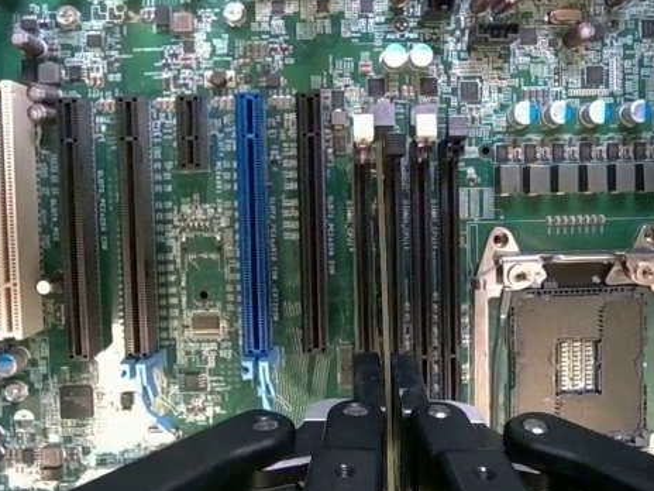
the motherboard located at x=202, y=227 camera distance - 20 cm
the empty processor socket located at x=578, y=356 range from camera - 20 cm
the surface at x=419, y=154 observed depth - 19 cm
